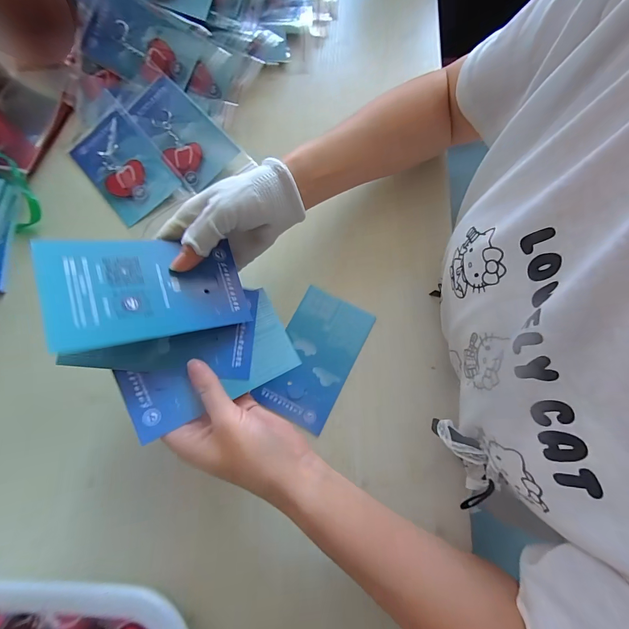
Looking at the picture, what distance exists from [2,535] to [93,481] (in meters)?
0.08

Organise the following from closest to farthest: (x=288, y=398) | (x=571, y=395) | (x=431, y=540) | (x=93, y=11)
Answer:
(x=571, y=395)
(x=431, y=540)
(x=288, y=398)
(x=93, y=11)

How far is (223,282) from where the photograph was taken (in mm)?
270

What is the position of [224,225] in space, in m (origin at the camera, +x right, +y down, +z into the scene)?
(-0.070, -0.069, 0.246)

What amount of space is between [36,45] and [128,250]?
412 millimetres

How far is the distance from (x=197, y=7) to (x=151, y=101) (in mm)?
131

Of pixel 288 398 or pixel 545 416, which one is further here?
pixel 288 398

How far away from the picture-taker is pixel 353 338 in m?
0.33

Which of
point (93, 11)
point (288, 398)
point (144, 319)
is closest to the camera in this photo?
point (144, 319)

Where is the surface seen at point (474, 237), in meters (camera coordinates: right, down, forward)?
(0.122, -0.058, 0.242)

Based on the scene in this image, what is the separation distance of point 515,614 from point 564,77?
0.35 meters

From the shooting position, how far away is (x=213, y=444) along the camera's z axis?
8.75 inches

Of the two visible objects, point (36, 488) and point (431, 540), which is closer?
point (431, 540)

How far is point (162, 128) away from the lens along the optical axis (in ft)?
1.25

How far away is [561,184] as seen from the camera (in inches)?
7.12

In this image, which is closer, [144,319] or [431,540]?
[144,319]

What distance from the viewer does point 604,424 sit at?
0.547 feet

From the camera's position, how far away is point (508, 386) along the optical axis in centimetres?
20.4

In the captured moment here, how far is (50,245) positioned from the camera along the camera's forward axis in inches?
8.32

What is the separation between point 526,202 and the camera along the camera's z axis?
0.20 m

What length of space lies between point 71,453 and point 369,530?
35.2 centimetres

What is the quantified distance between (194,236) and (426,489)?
0.30 meters

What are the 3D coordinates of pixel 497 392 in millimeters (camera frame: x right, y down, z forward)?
(122, 52, 211)
